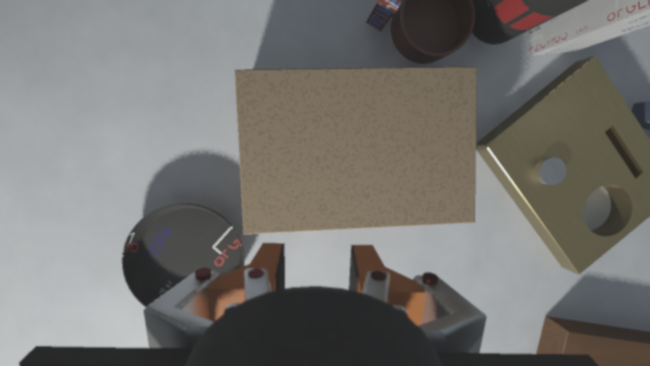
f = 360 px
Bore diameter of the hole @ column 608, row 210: 47 mm
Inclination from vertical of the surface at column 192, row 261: 90°
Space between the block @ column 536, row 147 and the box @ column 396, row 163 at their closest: 33 mm
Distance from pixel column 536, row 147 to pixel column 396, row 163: 146 mm
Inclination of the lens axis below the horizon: 83°
